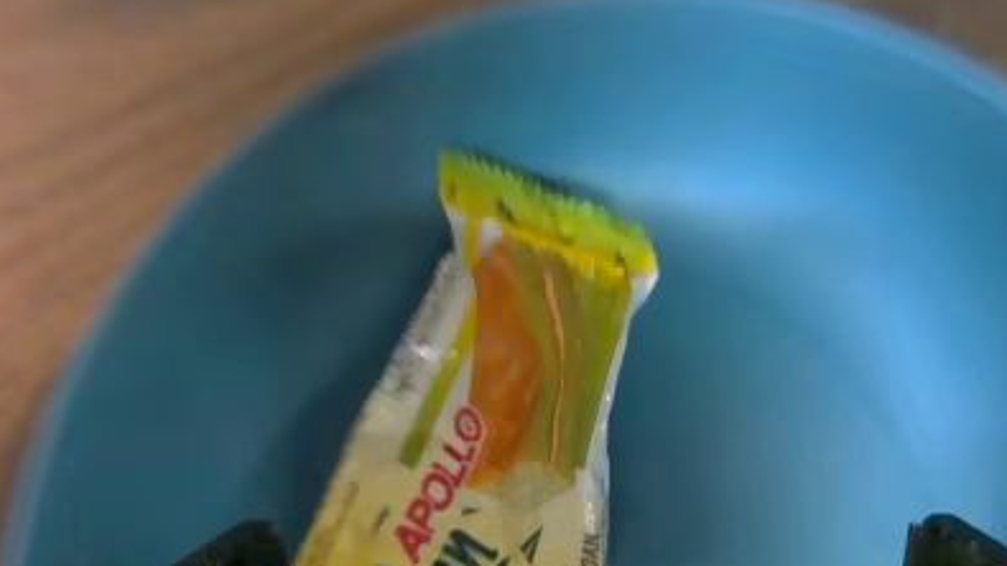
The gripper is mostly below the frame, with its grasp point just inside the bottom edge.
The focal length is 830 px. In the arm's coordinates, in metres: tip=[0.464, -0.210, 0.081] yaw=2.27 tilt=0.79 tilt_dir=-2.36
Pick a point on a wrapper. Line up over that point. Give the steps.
Wrapper: at (495, 475)
Spot straight below the gripper: (612, 556)
Gap right in the image: about -0.023 m
Gap up in the image: about 0.015 m
Image right, in the arm's axes = (cos(yaw), sin(yaw)) = (cos(2.27), sin(2.27)) = (-0.644, 0.765)
Image up, in the arm's axes = (-sin(yaw), cos(yaw)) = (-0.765, -0.644)
Move = gap right * image right + gap up * image up = -0.023 * (-0.644, 0.765) + 0.015 * (-0.765, -0.644) = (0.003, -0.027) m
New position = tip + move = (0.464, -0.210) + (0.003, -0.027) = (0.467, -0.237) m
Distance to move = sqrt(0.003^2 + (-0.027)^2) = 0.027 m
Already lined up (within 0.02 m)? 0.027 >= 0.02, so no
